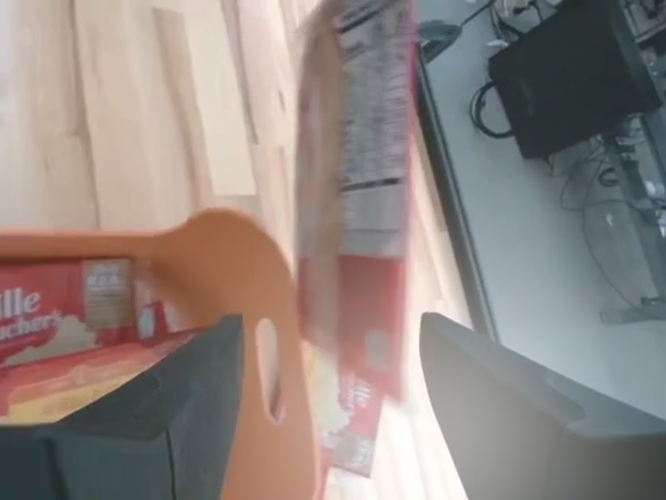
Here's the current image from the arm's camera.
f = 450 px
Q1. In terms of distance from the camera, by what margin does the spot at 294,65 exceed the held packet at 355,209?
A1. 28.8 cm

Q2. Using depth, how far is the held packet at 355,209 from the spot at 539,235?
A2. 254.8 cm

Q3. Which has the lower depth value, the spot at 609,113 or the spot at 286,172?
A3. The spot at 286,172

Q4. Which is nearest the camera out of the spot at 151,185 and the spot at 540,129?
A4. The spot at 151,185

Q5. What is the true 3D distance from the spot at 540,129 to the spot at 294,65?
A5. 231.0 cm

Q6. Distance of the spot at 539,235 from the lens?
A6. 248.6 cm

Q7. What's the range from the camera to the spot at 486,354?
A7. 8.4 cm

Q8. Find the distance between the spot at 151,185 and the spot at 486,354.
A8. 31.7 cm

